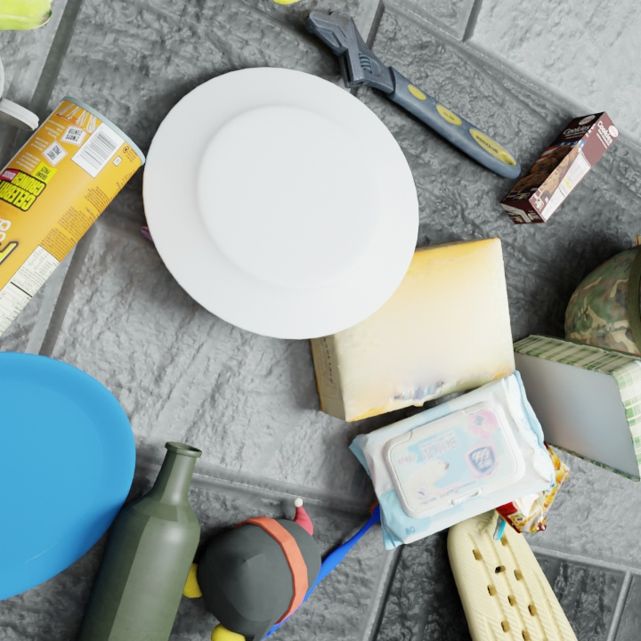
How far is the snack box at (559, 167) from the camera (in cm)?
88.2
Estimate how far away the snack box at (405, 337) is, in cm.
79.0
